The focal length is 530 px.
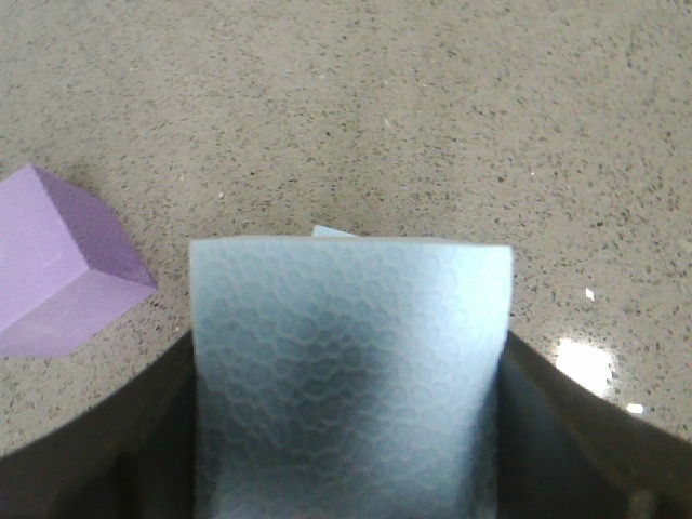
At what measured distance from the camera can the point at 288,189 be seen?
0.924ft

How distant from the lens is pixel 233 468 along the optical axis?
9.3cm

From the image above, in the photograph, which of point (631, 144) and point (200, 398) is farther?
point (631, 144)

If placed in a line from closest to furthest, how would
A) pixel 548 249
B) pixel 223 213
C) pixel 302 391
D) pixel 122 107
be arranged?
pixel 302 391, pixel 548 249, pixel 223 213, pixel 122 107

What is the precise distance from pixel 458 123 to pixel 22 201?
0.209 meters

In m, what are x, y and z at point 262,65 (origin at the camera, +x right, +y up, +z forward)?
(-0.048, 0.097, 0.303)

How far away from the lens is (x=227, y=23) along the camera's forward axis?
31.3 centimetres

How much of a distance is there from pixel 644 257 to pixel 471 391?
0.632 ft

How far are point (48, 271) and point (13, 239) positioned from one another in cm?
2.3

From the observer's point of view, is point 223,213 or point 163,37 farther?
point 163,37

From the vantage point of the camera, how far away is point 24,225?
22.8 centimetres

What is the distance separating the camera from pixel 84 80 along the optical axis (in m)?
0.316

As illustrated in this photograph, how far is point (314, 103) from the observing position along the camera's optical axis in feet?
0.960

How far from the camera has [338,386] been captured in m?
0.093

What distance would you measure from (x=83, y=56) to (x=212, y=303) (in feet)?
0.948

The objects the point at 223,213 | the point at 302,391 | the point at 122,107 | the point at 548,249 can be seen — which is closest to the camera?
the point at 302,391

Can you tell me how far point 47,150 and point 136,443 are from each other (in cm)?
28.6

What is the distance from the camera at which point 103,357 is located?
0.892ft

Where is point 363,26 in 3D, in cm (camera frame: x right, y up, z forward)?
(1.0, 11.8, 30.1)

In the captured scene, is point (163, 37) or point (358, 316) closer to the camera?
point (358, 316)

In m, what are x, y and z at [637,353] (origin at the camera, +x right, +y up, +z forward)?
(0.130, -0.053, 0.239)

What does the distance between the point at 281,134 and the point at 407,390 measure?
219mm

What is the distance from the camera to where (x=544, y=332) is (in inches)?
9.71
